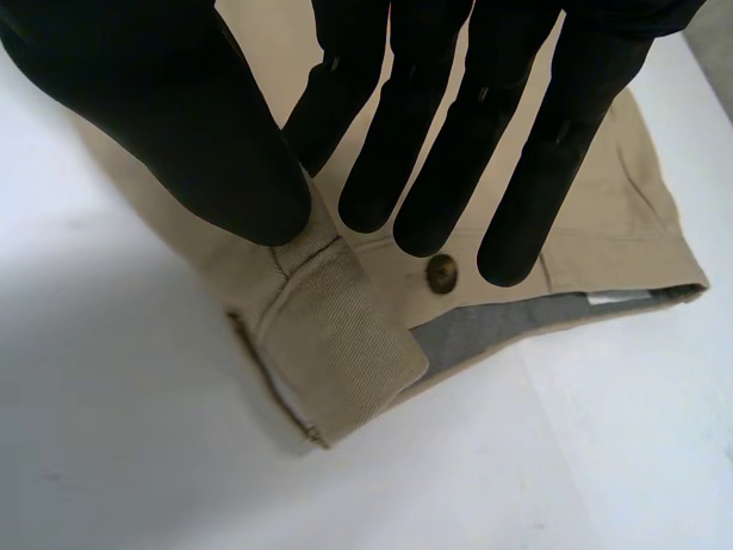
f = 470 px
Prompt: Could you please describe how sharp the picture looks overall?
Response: Somewhat soft and slightly blurry

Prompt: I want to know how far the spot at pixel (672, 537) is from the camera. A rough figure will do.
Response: around 26 cm

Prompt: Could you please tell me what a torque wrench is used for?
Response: It is used to tighten bolts or nuts to a specific torque.

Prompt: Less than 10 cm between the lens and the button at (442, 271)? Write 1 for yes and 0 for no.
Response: 0

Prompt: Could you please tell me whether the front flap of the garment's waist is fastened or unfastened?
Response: Unfastened and folded back

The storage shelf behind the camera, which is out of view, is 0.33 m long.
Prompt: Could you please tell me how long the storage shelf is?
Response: 0.33 m

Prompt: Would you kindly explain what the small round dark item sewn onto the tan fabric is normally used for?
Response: It is a button, normally used to fasten a garment closed.

